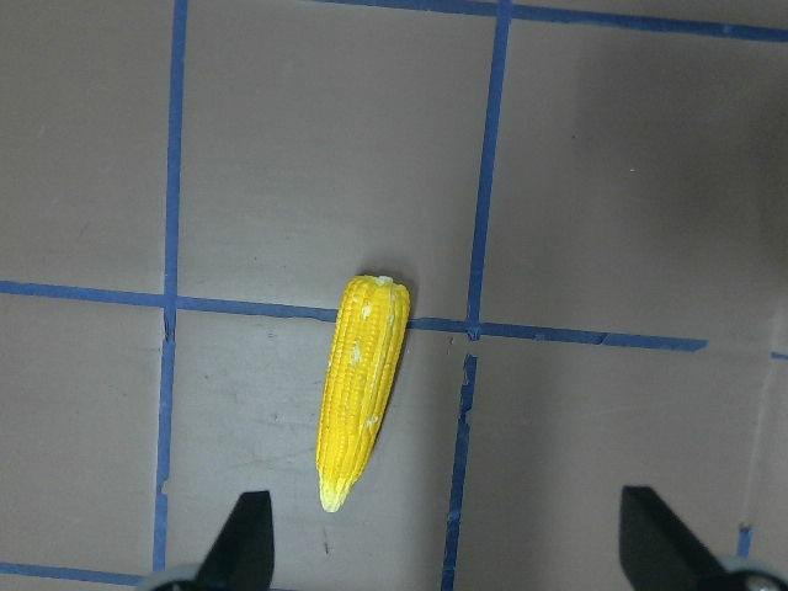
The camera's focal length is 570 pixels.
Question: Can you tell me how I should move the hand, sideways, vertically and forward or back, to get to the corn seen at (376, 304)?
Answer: The move is 2.9 centimetres left, 2.5 centimetres up and 24.6 centimetres forward.

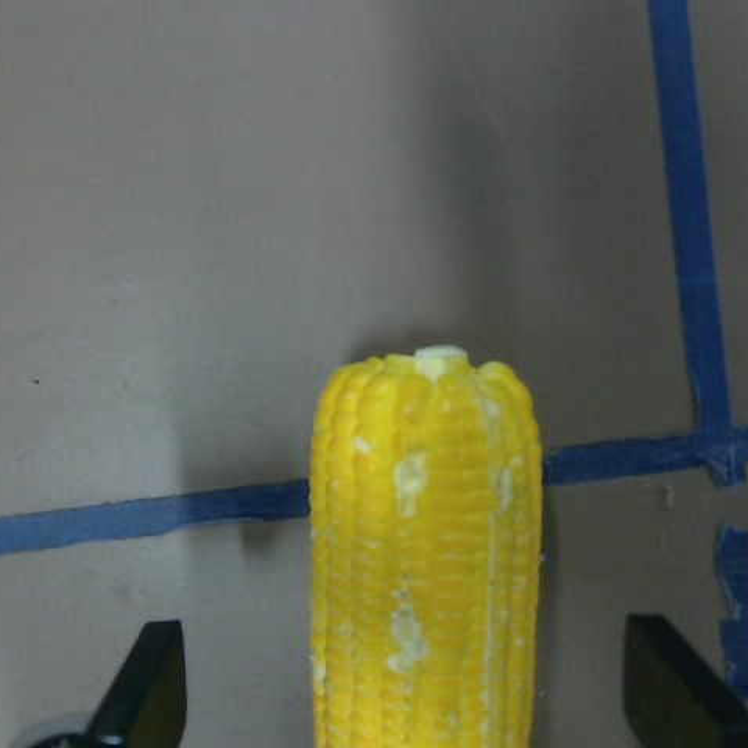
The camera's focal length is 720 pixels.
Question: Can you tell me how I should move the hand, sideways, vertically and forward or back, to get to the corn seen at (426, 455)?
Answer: The move is 0.4 centimetres right, 4.4 centimetres up and 1.3 centimetres back.

